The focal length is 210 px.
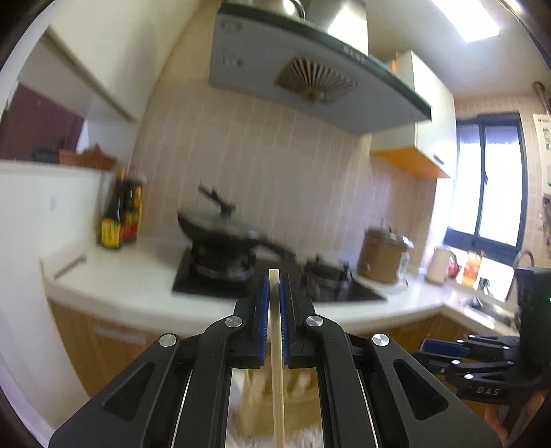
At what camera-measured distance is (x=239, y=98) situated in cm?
86.3

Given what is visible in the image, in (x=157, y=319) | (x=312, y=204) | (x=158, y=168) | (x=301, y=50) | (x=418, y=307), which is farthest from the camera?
(x=312, y=204)

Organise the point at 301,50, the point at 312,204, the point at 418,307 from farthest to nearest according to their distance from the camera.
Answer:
the point at 312,204
the point at 418,307
the point at 301,50

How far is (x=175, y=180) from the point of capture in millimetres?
853

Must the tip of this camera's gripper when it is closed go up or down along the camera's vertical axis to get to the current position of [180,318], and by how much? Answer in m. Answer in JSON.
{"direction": "down", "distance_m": 0.148}

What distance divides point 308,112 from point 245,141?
0.366 m

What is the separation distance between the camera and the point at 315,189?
42.06 inches

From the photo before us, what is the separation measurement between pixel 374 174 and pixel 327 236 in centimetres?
49.7

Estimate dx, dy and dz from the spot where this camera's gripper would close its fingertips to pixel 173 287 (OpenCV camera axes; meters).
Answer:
(-0.251, 0.111, 0.336)

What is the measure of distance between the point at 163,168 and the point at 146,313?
69.3cm

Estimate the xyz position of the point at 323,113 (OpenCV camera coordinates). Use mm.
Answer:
(249, -595, 963)

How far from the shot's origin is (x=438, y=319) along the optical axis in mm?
721

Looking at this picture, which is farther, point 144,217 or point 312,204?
point 312,204

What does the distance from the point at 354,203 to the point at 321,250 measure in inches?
13.23

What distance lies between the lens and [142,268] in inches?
20.29

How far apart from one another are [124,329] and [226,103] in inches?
37.99

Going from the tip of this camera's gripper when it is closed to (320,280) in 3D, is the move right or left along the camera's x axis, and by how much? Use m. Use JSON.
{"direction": "right", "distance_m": 0.172}

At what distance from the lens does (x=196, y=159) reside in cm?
86.6

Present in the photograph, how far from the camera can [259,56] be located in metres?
0.591

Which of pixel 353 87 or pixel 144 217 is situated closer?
pixel 353 87

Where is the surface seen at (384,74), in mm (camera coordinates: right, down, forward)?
(388, -545, 526)

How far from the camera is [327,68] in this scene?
611 mm

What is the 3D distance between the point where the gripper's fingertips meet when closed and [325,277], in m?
0.709

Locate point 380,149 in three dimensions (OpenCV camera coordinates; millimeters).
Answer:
(602, -454, 1051)

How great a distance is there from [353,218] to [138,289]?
1.106 metres

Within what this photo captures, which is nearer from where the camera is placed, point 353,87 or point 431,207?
point 353,87

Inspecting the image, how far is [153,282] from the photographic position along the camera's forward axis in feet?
1.525
